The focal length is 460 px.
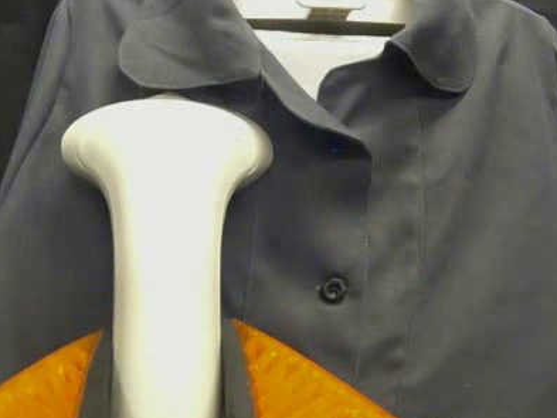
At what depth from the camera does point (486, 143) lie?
0.291 meters

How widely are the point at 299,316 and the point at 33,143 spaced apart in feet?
0.640

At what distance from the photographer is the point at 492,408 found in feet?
0.875

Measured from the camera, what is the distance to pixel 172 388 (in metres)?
0.113

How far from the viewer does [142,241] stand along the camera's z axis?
5.55 inches

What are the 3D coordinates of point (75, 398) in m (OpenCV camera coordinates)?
(-0.045, 0.056, 0.098)

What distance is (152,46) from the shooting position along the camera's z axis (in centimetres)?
26.6

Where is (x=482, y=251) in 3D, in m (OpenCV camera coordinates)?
(0.134, 0.036, 0.282)

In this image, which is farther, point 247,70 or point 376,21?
point 376,21

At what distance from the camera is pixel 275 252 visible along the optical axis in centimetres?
26.3

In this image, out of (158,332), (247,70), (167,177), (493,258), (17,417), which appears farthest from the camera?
(493,258)

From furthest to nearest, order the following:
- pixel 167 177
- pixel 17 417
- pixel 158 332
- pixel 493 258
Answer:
pixel 493 258
pixel 167 177
pixel 158 332
pixel 17 417

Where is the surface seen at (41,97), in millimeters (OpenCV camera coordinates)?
(-147, -78, 254)

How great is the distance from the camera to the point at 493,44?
0.304m

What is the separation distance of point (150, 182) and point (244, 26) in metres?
0.165

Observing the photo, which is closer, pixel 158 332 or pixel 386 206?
pixel 158 332

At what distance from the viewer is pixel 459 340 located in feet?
0.890

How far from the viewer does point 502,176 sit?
0.952 ft

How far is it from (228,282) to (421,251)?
11.7 cm

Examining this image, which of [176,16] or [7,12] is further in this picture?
[7,12]

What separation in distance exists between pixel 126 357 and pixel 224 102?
191 mm

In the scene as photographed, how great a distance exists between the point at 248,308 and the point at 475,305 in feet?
0.476

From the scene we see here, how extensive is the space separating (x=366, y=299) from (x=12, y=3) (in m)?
1.157
